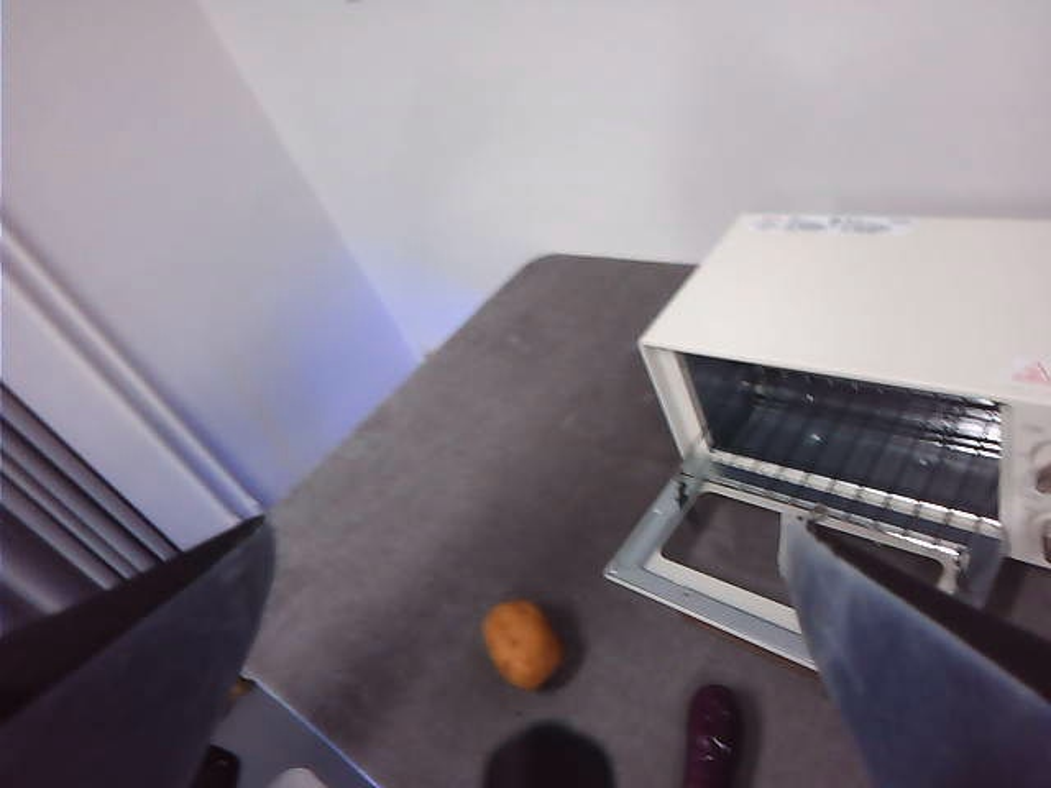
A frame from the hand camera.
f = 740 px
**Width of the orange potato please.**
2.4 in

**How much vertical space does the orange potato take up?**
2.2 in

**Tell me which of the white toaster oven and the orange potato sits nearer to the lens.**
the white toaster oven

